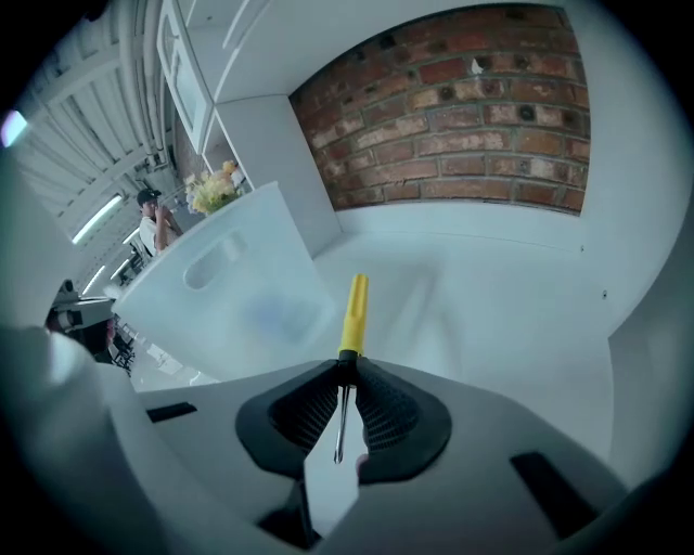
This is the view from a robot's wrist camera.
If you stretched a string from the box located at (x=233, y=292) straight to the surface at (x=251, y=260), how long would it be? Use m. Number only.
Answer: 0.041
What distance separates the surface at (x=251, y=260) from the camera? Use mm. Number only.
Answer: 175
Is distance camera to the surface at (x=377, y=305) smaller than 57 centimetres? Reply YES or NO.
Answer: YES
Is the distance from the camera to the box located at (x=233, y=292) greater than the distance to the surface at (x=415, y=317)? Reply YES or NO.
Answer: NO
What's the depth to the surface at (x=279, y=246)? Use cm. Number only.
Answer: 20.5
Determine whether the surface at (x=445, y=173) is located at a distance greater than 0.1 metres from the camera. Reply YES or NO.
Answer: YES
